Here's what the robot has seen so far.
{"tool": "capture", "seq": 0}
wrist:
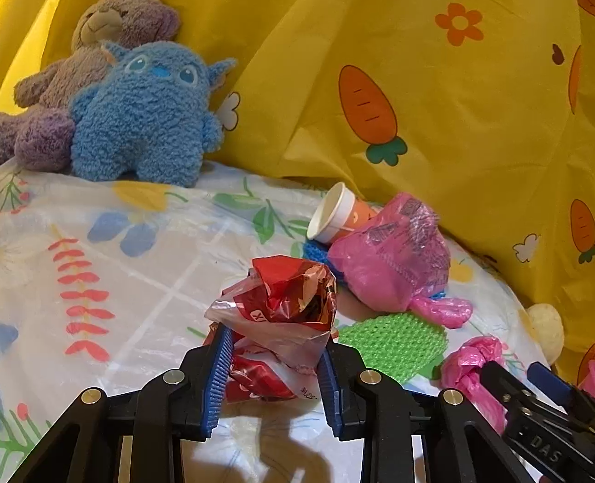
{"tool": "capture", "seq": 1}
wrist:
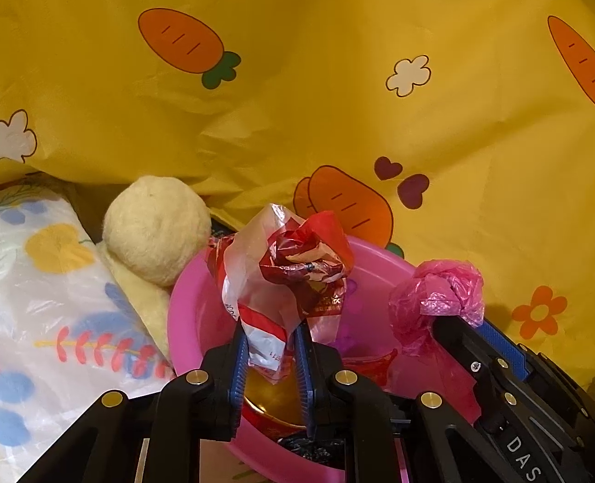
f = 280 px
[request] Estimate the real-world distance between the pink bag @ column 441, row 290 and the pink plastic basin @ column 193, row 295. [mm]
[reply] 143
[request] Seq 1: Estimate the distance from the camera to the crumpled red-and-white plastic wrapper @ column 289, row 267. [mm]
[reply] 98
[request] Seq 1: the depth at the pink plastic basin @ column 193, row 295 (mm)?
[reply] 162
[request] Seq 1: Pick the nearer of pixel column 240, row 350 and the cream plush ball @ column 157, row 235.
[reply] pixel column 240, row 350
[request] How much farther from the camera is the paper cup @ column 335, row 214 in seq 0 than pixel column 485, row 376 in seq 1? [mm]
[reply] 182
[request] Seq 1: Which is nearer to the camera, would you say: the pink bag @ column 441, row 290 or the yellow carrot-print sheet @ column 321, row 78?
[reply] pink bag
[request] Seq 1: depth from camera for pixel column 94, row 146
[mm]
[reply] 270
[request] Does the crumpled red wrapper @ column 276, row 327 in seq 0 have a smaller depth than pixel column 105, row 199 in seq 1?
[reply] Yes
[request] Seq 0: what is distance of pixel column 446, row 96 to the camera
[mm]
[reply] 340
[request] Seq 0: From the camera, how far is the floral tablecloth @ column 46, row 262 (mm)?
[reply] 153
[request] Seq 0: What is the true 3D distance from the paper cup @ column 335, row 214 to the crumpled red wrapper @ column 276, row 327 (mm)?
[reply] 193
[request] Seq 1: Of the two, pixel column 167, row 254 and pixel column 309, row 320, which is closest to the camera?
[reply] pixel column 309, row 320
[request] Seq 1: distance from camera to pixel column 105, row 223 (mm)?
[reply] 285
